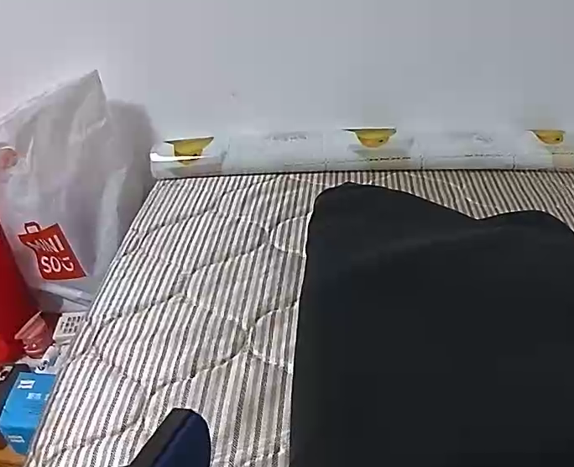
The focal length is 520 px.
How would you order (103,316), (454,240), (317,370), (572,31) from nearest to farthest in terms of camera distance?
(317,370) < (454,240) < (103,316) < (572,31)

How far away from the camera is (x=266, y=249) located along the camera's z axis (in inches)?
21.40

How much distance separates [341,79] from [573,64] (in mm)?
323

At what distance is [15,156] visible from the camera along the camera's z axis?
60.1 cm

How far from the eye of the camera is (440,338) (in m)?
0.335

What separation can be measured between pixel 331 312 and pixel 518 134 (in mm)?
423

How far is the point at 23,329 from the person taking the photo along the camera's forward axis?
69.5 cm

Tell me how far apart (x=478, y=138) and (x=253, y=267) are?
34.9 centimetres

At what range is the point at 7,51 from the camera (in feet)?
2.232

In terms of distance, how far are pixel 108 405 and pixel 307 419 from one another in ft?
0.580

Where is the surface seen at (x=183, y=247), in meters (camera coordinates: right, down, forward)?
(-0.115, 0.014, 0.567)

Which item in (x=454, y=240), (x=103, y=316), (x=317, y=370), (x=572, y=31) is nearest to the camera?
(x=317, y=370)

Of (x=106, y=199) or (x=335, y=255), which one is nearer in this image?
(x=335, y=255)

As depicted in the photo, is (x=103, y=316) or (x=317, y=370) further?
(x=103, y=316)

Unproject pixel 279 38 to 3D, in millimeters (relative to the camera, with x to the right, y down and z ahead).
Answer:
(-19, -254, 650)

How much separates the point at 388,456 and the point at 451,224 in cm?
26.2

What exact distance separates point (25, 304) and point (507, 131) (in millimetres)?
743

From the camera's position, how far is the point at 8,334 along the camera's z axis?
0.673m

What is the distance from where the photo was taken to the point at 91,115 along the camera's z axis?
0.647 m

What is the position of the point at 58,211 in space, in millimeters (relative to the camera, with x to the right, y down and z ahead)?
(-310, -33, 650)

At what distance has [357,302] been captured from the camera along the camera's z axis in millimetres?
384

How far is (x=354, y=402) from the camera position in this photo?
1.029 feet
